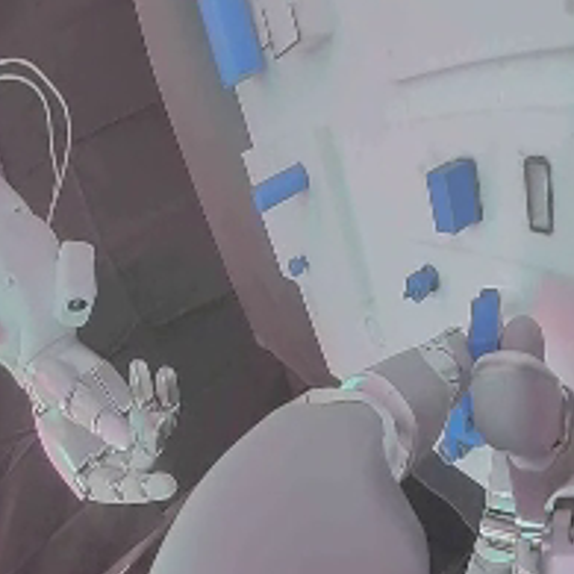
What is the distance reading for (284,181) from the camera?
0.926 ft

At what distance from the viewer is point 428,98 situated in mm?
171

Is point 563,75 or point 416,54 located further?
point 416,54

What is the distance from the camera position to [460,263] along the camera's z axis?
19.6 cm

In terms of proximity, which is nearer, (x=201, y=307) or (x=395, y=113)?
(x=395, y=113)

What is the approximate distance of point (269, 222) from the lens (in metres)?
0.41

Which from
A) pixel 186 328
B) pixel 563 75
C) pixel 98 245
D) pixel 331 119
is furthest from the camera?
pixel 186 328

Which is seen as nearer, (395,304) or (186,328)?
(395,304)

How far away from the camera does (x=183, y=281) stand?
1297 mm

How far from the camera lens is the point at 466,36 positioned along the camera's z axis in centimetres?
13.4

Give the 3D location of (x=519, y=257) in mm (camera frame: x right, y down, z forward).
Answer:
(92, -14, 147)

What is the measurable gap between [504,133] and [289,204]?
0.22 meters

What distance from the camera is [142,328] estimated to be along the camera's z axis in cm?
126.5

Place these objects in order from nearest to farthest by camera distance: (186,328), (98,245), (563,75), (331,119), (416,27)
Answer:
1. (563,75)
2. (416,27)
3. (331,119)
4. (98,245)
5. (186,328)

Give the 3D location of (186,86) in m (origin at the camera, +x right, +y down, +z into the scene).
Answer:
(-0.142, -0.215, 0.544)

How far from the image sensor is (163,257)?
48.94 inches

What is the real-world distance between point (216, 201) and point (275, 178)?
1.250 ft

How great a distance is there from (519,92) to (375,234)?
142 millimetres

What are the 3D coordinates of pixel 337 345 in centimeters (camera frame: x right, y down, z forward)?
(5.2, 4.9, 42.5)

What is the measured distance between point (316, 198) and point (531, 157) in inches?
6.99

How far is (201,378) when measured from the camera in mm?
1442

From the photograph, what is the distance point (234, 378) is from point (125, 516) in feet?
1.75
